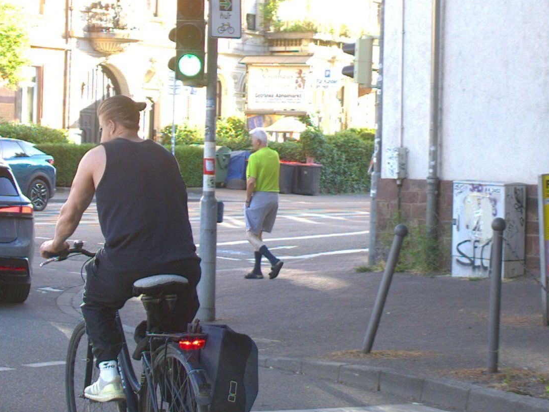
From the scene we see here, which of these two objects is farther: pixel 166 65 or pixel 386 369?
pixel 166 65

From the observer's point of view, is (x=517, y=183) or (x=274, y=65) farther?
(x=274, y=65)

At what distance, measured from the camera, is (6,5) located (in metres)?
44.2

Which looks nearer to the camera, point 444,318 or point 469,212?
point 444,318

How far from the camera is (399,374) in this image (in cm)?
1178

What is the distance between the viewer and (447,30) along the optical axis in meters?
19.9

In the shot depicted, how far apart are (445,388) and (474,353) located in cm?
162

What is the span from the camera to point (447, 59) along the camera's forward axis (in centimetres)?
1982

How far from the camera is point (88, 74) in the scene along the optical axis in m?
57.2

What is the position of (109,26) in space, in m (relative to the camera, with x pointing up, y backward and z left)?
(6.00, -57.82, 5.52)

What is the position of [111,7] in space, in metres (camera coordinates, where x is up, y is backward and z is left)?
(6.61, -57.72, 5.47)

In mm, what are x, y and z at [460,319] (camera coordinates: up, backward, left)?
(-995, -15397, -1650)

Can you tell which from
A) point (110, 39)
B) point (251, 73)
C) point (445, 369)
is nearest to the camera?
point (445, 369)

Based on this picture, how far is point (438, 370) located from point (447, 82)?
815 cm

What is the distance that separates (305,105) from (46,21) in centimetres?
1403

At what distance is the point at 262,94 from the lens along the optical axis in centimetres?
6070

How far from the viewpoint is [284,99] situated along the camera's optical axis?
6026cm

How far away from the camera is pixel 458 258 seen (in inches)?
771

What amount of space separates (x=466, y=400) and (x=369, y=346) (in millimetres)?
2828

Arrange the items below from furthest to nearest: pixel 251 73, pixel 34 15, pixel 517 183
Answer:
pixel 251 73, pixel 34 15, pixel 517 183

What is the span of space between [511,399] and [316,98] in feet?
161

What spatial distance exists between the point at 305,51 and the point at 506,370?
55756 mm

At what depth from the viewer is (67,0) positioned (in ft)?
185
